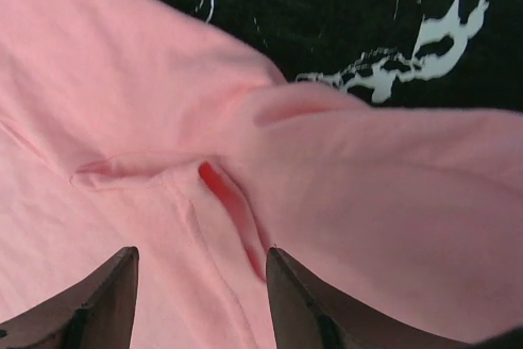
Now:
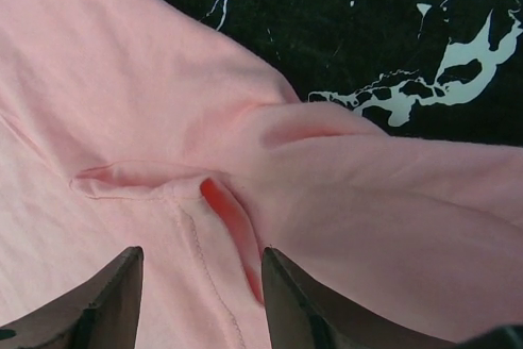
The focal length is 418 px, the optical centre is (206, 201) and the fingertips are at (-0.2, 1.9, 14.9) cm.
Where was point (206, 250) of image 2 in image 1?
[206, 232]
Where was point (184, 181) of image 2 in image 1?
[182, 167]
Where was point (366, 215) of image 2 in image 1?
[356, 185]
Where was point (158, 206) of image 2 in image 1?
[159, 193]
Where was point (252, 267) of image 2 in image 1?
[252, 245]
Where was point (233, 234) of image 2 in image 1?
[231, 214]
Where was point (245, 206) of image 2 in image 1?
[241, 186]
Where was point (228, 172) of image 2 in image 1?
[223, 155]
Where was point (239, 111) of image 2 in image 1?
[232, 95]
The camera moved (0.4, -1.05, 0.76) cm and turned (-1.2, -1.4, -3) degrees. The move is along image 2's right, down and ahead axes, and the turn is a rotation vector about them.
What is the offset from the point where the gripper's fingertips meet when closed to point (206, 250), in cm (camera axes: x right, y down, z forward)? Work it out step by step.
Same point in image 1: (206, 232)
Lens distortion: small
With the camera's turn undone = (206, 232) rotated by (1.2, 1.4, 3) degrees = (215, 223)
Shift in y = 223 - 250 = -27 px
Pixels from centre = 223 - 201 = 22 px
Depth = (focal length × move down - pixels from centre × move ahead) / shift = (418 × (-1.05) - 22 × 0.76) / (-27) = (-438.9 - 16.72) / (-27) = -455.62 / (-27) = 16.9 cm
Right of the camera = (x - centre x) × depth / focal length = (206 - 206) × 16.9 / 418 = 0.0 cm
Down from the camera = (y - centre y) × depth / focal length = (250 - 201) × 16.9 / 418 = 2.0 cm
From the fingertips = (right, down, depth) - fingertips = (0.0, 2.0, 16.9) - (-0.2, 1.9, 14.9) = (0.2, 0.1, 2.0) cm
Between the fingers? maybe
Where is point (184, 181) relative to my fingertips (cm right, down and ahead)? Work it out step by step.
Same point in image 1: (182, 167)
Lens distortion: small
With the camera's turn undone = (182, 167) rotated by (1.2, 1.4, 3) degrees = (194, 157)
Shift in y = 157 - 181 = -24 px
Pixels from centre = 157 - 201 = -44 px
Depth = (focal length × move down - pixels from centre × move ahead) / shift = (418 × (-1.05) - (-44) × 0.76) / (-24) = (-438.9 - (-33.44)) / (-24) = -405.46 / (-24) = 16.9 cm
Right of the camera = (x - centre x) × depth / focal length = (184 - 206) × 16.9 / 418 = -0.9 cm
Down from the camera = (y - centre y) × depth / focal length = (181 - 201) × 16.9 / 418 = -0.8 cm
From the fingertips = (right, down, depth) - fingertips = (-0.9, -0.8, 16.9) - (-0.2, 1.9, 14.9) = (-0.7, -2.7, 2.0) cm
Between the fingers? no
